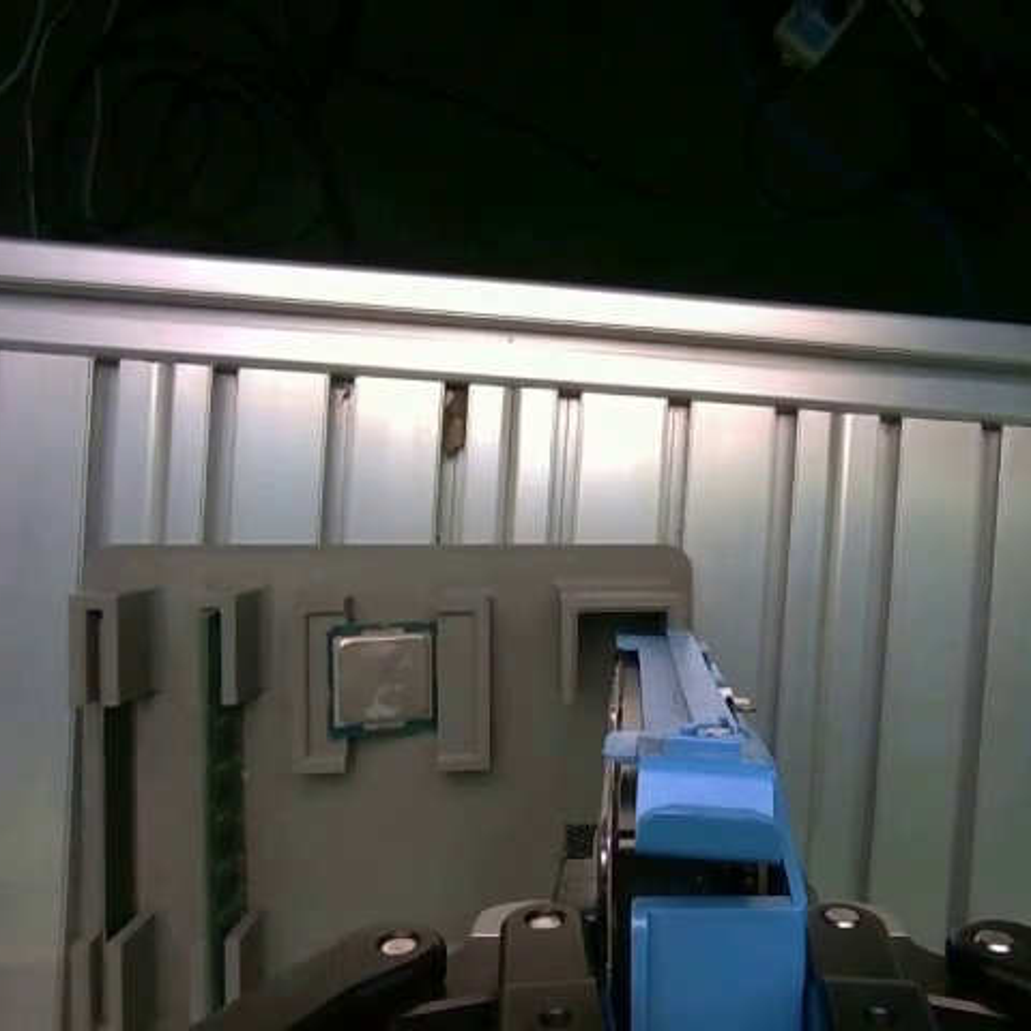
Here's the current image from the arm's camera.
What distance is the chip at (383, 681) from the camera at, in cm?

28.3 cm.

How far are the chip at (383, 681) and the grey tray at (518, 830) from each other, in cm?

7.0 cm.

I need the width of the chip at (383, 681). Measure in cm.

3.4 cm.

How much distance separates the camera from the grey tray at (518, 830), in cm?

29.5 cm.

